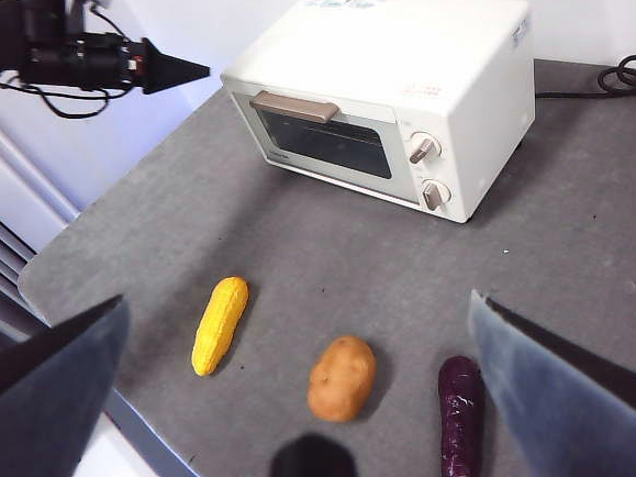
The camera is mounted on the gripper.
To get the eggplant located at (462, 394) more centred, should the arm rotate the camera a bit right?
a: no b: yes
Answer:
b
Which side of the eggplant located at (462, 394) is its far side from the gripper, left or right, as the camera sees it?
a: left b: right
Answer:
b
